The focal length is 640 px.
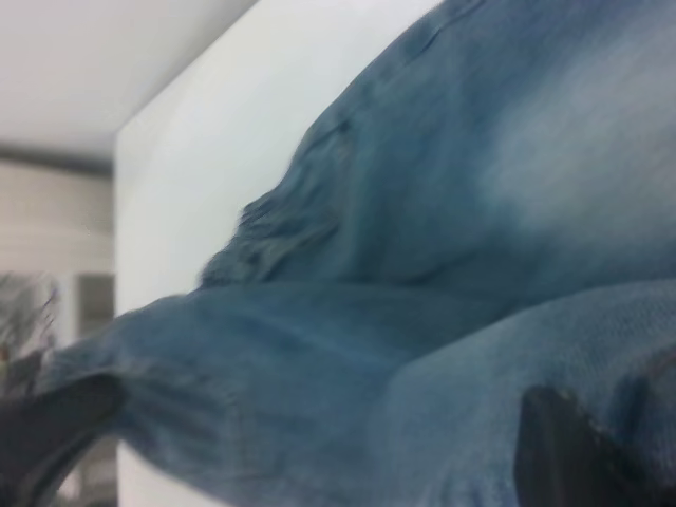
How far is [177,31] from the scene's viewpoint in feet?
2.095

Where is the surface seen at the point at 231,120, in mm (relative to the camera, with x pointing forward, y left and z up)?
(592, 92, 127)

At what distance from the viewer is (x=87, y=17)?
600 millimetres

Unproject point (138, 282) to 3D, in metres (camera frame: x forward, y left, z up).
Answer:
(0.801, 0.240, -0.029)

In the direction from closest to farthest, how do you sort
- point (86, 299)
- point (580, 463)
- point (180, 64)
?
point (580, 463) < point (180, 64) < point (86, 299)

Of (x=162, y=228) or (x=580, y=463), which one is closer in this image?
(x=580, y=463)

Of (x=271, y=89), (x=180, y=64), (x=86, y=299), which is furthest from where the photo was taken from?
(x=86, y=299)

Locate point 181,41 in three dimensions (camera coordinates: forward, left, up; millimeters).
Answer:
(659, 154, 222)

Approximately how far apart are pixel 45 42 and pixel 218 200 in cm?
23.3

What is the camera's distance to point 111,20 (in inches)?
24.01

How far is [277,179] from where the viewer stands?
0.523 metres

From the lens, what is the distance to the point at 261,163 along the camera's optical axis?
546 mm

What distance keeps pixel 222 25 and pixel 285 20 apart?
0.491 ft

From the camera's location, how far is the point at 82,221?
2.983ft

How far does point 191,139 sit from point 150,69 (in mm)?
108

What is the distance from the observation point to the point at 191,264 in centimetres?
66.6

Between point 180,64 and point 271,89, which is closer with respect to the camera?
point 271,89

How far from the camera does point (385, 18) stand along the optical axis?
41.1cm

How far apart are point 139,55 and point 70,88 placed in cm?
11.3

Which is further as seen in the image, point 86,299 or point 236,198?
point 86,299

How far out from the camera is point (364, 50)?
1.405 feet

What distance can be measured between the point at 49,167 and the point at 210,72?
43.4 cm

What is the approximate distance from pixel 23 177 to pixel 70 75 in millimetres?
235
